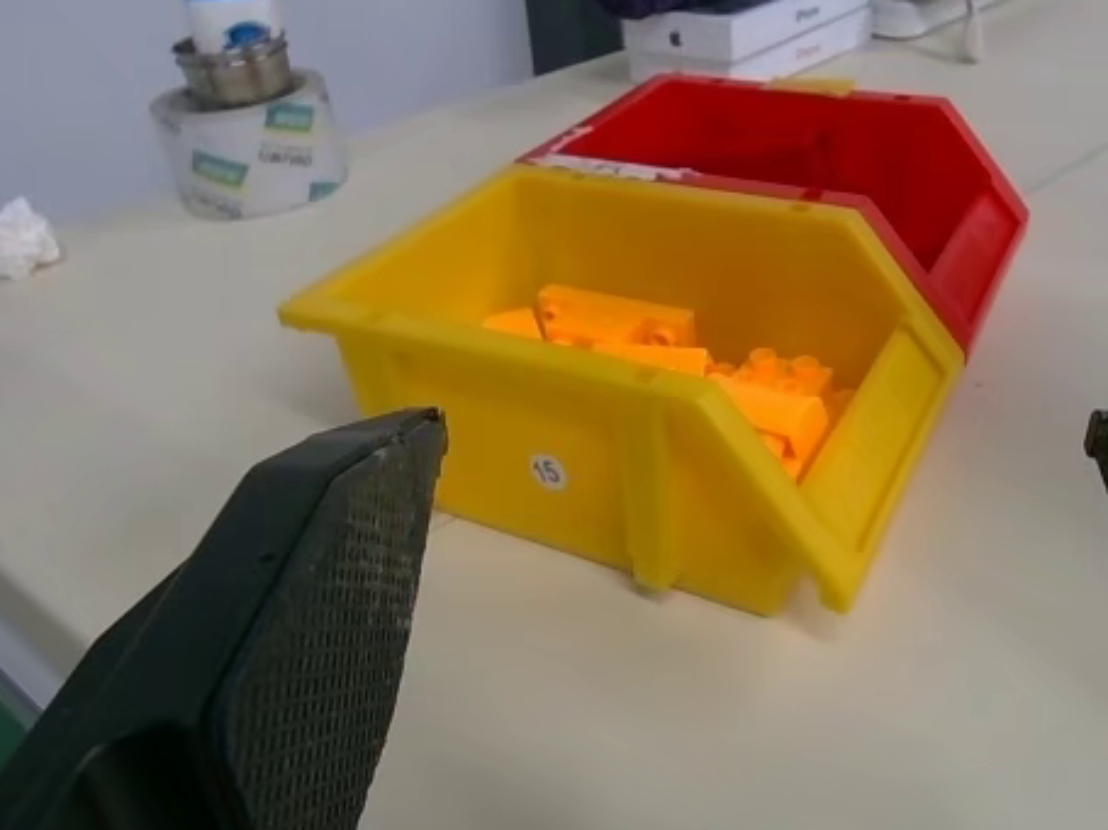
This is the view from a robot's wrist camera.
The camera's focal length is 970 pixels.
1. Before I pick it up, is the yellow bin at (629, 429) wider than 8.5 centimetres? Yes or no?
Yes.
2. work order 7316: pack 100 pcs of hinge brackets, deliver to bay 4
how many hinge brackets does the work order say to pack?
100 pcs
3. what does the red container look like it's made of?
it looks like it's made of plastic.
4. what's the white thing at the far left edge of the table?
a crumpled piece of white tissue or paper
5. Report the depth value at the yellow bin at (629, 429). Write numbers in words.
Twenty-four centimetres.
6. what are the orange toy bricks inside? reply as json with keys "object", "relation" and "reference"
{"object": "orange toy bricks", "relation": "in", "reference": "yellow bin"}
